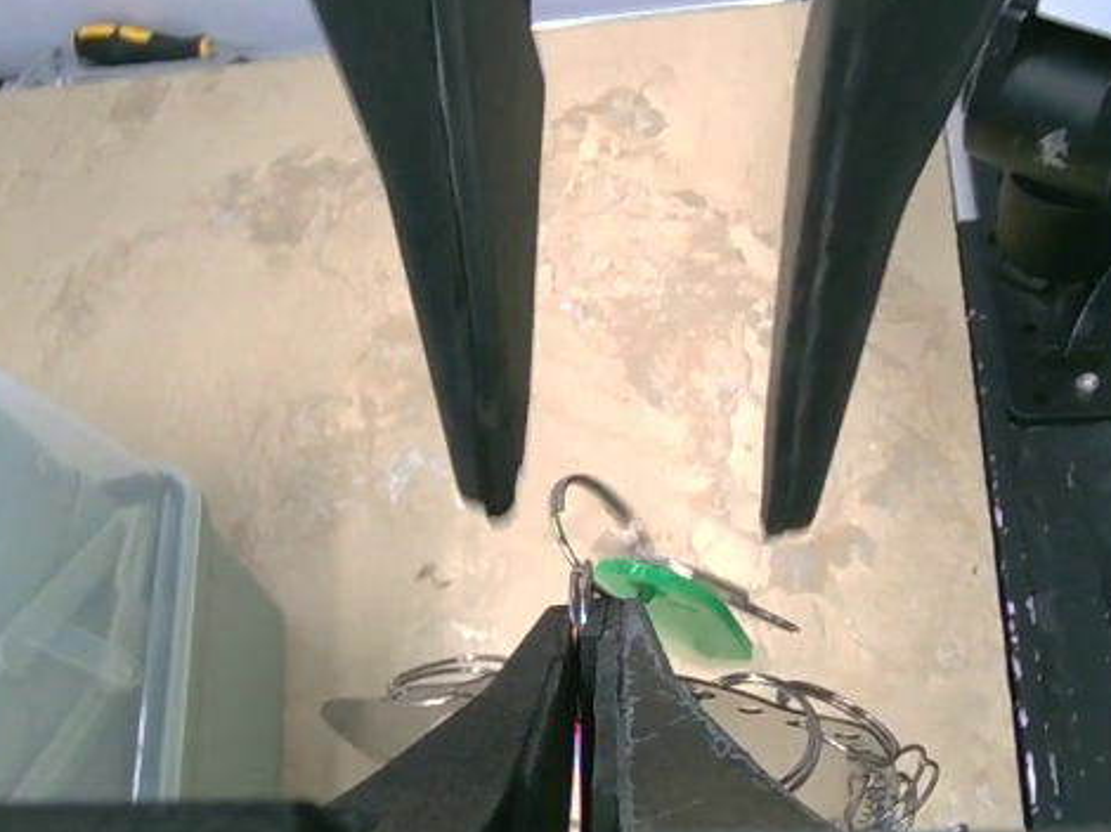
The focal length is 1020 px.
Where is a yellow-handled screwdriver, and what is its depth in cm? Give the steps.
Position in the image: (109, 46)
Edge pixels: (74, 44), (213, 44)
Apparent span = 213 - 74 = 139 px
Physical span: about 10.8 cm
Distance from the camera = focal length * physical span / apparent span = 1020 * 10.8 / 139 = 79.3 cm
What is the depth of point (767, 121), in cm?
60.9
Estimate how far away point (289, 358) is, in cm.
57.4
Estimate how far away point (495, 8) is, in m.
0.09
